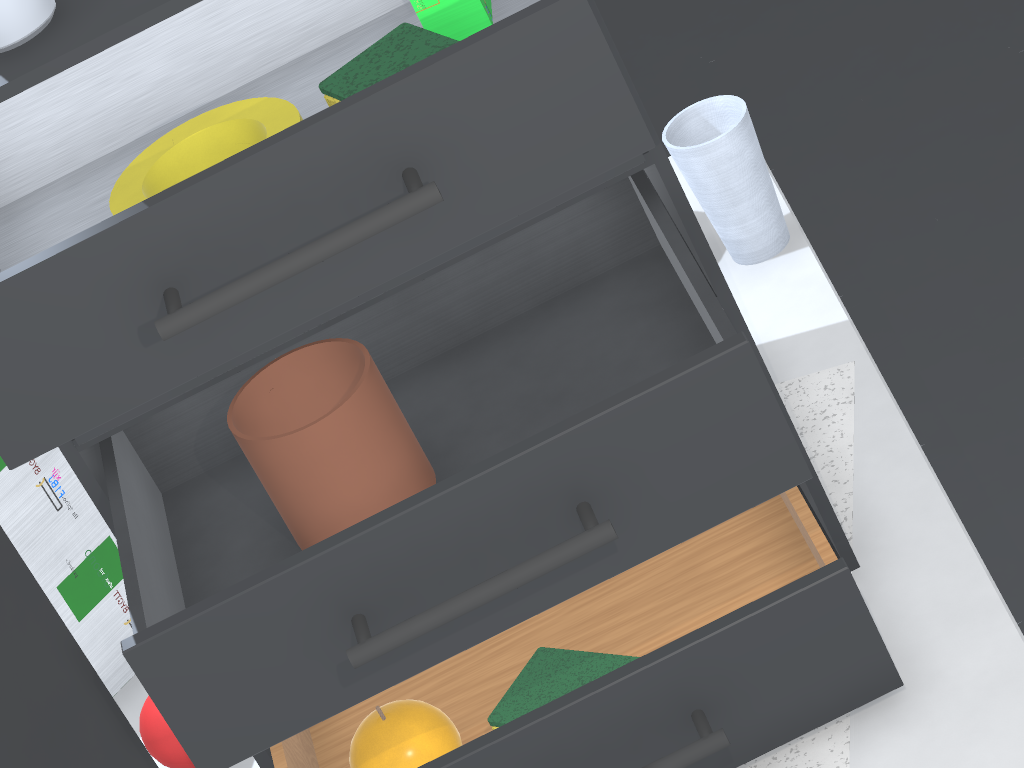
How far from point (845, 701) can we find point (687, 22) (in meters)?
2.583

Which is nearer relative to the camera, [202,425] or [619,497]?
[619,497]

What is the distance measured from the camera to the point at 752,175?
2258 millimetres

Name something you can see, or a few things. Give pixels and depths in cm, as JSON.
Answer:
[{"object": "mug", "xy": [335, 448], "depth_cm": 174.9}]

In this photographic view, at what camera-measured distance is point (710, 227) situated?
236.7cm

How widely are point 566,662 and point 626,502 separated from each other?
30.8cm

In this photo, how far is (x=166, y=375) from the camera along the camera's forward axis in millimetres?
1571

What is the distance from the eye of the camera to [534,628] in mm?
2034

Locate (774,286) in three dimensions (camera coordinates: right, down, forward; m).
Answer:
(0.189, -0.070, 2.264)

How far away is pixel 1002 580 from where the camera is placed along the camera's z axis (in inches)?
121.75

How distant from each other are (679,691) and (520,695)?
150 mm

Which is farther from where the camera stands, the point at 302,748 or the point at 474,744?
the point at 302,748

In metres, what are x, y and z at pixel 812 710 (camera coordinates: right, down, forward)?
(0.176, 0.191, 1.834)

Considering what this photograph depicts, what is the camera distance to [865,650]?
1822 mm

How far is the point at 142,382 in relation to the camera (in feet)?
5.152

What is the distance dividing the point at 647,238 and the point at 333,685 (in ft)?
1.298

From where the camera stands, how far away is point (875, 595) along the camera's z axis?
1.934 meters

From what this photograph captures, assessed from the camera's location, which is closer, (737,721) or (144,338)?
(144,338)
